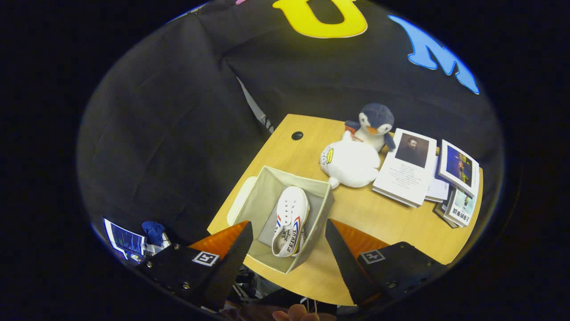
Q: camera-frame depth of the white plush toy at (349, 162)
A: About 39.2 centimetres.
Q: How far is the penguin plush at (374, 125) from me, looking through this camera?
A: Looks like 34.0 centimetres.
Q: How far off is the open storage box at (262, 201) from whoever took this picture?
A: Its depth is about 44.4 centimetres.
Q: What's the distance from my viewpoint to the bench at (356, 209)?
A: Its depth is about 40.9 centimetres.
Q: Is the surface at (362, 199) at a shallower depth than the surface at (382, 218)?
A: no
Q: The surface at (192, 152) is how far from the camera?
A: Looks like 80.5 centimetres.
